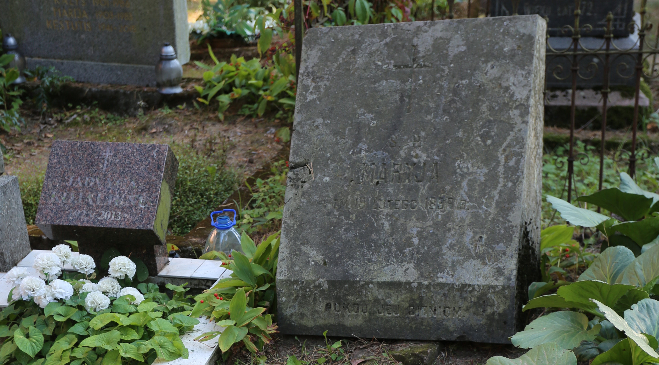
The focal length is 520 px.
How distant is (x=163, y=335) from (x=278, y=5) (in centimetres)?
385

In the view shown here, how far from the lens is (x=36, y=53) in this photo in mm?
6324

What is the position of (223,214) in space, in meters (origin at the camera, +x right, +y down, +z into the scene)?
(-0.65, 0.20, 3.21)

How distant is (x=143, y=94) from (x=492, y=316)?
479cm

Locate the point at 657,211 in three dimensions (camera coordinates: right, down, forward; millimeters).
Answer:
(1636, 147, 2604)

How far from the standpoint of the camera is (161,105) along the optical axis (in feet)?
18.8

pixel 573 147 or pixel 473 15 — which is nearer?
pixel 573 147

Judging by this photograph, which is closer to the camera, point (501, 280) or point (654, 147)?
point (501, 280)

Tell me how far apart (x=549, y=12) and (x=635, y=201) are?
365cm

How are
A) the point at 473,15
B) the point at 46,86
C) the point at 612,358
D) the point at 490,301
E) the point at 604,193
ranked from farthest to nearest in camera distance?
the point at 473,15 > the point at 46,86 > the point at 604,193 > the point at 490,301 > the point at 612,358

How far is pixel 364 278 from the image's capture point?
7.21ft

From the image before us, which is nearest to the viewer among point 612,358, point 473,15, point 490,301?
point 612,358

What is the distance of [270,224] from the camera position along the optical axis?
3.33 meters

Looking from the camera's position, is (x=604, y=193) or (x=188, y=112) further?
(x=188, y=112)

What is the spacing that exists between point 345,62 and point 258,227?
4.34 ft

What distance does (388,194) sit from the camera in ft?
7.49

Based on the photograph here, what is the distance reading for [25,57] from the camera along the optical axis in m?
6.36

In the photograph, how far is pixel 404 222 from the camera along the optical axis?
2234 mm

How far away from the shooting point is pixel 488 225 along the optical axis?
215 cm

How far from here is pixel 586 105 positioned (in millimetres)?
5398

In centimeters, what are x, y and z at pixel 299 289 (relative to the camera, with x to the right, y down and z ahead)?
(-13, 46, 225)

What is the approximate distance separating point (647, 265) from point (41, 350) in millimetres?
2440

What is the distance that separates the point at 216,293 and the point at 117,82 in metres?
4.64
